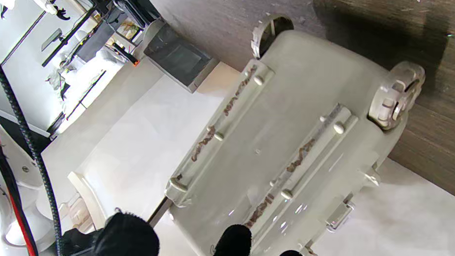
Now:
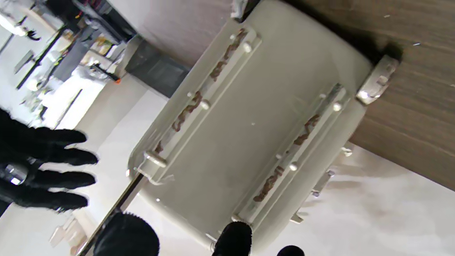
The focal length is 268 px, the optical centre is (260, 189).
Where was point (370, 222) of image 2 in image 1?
[377, 230]
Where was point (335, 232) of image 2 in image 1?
[339, 236]
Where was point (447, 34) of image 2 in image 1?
out of view
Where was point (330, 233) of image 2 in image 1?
[333, 237]
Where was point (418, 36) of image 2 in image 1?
[452, 25]
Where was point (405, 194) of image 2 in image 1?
[418, 204]
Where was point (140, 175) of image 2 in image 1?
moved
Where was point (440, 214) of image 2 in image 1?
[453, 229]
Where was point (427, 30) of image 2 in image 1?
out of view
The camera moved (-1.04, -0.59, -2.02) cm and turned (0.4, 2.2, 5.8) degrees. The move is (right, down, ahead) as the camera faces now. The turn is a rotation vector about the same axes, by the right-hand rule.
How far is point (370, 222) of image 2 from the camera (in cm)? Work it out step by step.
Same point in image 1: (377, 230)
Lens distortion: small
With the camera's turn undone = (377, 230) rotated by (-0.4, -2.2, -5.8) degrees = (369, 220)
Parallax in y = 220 - 222 = -2 px, too small to triangulate
Depth ≈ 45.4 cm
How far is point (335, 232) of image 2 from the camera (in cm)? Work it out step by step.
Same point in image 1: (339, 236)
Lens distortion: small
With the camera's turn undone = (339, 236) rotated by (-0.4, -2.2, -5.8) degrees = (332, 230)
Parallax in x = 332 - 335 = -3 px, too small to triangulate
Depth ≈ 47.2 cm
